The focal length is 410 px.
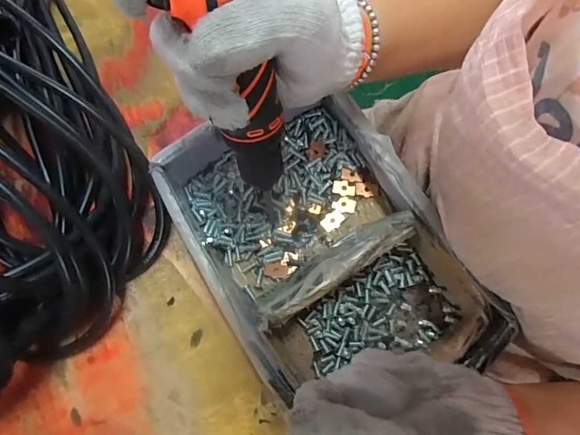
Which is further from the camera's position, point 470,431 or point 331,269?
point 331,269

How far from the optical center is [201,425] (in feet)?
1.062

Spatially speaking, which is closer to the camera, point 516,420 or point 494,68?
point 494,68

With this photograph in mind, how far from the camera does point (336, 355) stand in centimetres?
32.5

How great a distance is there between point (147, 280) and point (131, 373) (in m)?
0.076

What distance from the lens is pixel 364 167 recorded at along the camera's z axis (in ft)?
1.196

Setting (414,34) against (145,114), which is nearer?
(414,34)

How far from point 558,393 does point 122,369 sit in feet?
1.033

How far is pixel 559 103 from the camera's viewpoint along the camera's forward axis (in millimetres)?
188

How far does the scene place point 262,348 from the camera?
28.4 cm

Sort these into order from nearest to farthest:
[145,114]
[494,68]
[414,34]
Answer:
1. [494,68]
2. [414,34]
3. [145,114]

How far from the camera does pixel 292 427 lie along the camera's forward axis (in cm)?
20.8

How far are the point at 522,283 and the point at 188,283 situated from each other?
9.89 inches

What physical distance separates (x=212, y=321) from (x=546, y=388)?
0.802 ft

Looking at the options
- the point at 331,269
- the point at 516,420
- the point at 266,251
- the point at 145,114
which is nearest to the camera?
the point at 516,420

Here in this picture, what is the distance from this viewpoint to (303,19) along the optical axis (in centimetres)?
18.2

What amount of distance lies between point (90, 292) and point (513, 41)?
0.310 m

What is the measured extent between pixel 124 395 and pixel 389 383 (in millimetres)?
221

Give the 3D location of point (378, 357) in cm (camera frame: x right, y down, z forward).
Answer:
(5.5, 8.6, 25.1)

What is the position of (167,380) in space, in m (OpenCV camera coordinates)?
(-0.100, 0.132, 0.330)

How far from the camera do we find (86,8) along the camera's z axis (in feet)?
1.351

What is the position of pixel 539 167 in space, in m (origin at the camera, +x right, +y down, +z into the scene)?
(0.098, -0.020, 0.160)

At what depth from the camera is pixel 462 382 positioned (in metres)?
0.244
